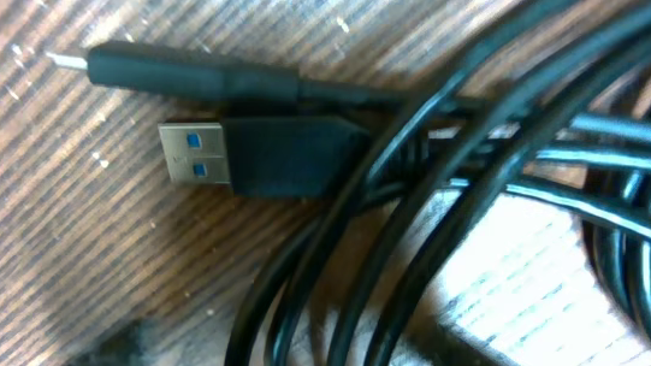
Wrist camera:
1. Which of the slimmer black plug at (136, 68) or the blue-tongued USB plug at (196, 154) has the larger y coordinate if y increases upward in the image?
The slimmer black plug.
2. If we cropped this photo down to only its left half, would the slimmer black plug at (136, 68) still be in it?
Yes.
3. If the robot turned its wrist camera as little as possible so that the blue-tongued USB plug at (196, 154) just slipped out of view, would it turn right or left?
Right.
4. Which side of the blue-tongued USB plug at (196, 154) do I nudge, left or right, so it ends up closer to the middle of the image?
Left.
